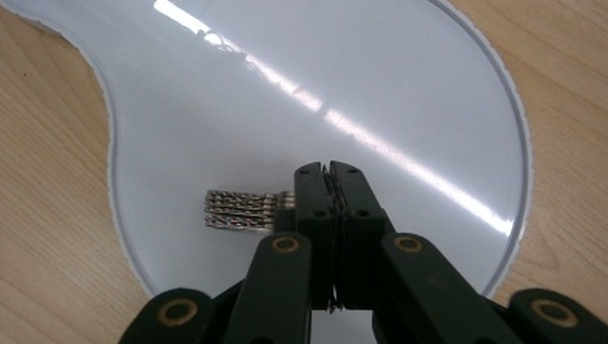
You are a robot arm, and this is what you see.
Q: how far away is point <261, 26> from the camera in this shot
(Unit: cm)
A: 14.0
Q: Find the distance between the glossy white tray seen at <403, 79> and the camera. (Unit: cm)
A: 13.6
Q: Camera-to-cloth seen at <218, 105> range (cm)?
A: No cloth in this image.
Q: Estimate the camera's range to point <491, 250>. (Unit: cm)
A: 13.5
